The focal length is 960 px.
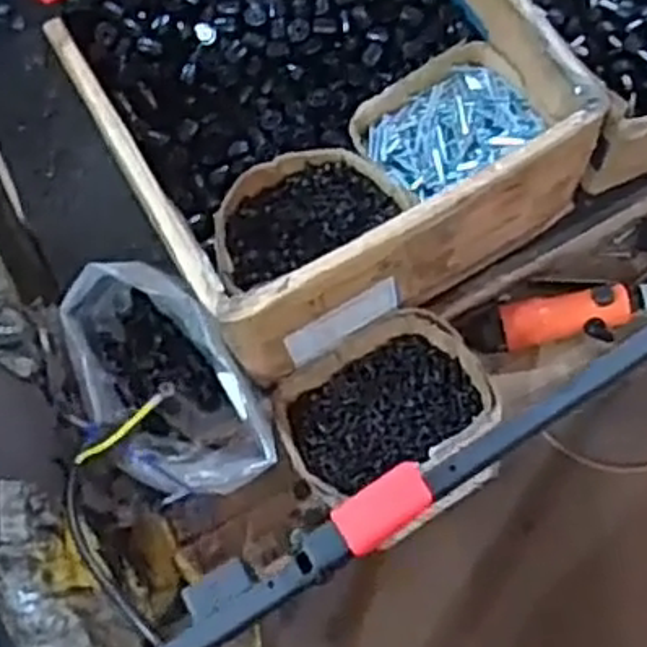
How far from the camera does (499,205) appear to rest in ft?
2.502

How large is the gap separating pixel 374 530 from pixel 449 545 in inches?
35.90

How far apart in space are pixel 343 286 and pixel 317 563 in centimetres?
23.1

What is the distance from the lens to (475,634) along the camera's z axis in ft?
4.634

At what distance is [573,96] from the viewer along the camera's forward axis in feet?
2.482

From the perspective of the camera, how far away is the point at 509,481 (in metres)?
1.452

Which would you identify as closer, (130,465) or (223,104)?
(130,465)

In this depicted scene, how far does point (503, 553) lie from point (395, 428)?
706 millimetres

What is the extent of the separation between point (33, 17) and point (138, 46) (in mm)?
129

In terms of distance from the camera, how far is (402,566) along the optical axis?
1.424 m

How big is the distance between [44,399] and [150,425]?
126 mm

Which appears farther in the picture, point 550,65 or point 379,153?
point 379,153

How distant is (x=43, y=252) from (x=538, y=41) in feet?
1.714

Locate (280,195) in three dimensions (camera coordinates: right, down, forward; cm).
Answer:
(-3.7, -11.4, 83.9)

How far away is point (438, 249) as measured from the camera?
2.492 ft

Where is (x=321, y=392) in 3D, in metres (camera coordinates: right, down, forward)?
(-0.001, 0.057, 0.835)

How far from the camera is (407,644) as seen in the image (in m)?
1.407

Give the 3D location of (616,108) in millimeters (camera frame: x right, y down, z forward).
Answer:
(240, -175, 754)

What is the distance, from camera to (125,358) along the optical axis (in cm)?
86.2

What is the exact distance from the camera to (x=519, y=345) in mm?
864
